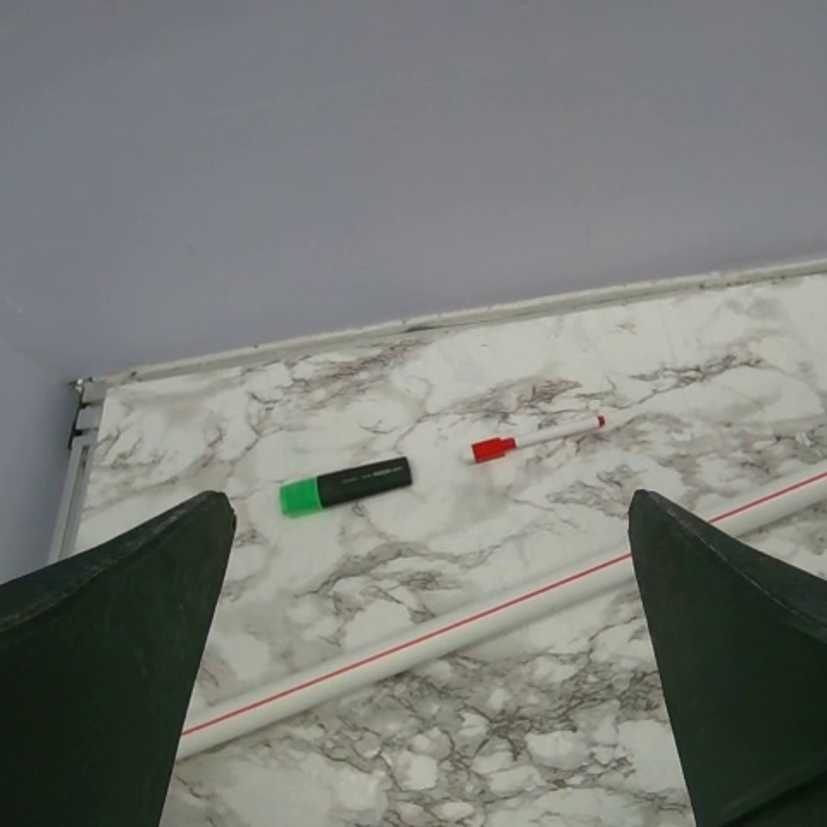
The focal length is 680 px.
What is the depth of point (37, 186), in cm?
45.5
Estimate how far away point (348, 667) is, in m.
0.476
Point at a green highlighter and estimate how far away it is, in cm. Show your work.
Location: (310, 495)
Edges: (282, 502), (409, 470)
Size in the image = √((409 − 282)² + (502 − 470)²) = 131 px
Physical size ≈ 10.3 cm
Distance from the camera = focal length × physical size / size in the image = 680 × 10.3 / 131 = 53.5 cm
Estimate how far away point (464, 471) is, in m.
0.530
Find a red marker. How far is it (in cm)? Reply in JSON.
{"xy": [498, 447], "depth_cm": 52.6}
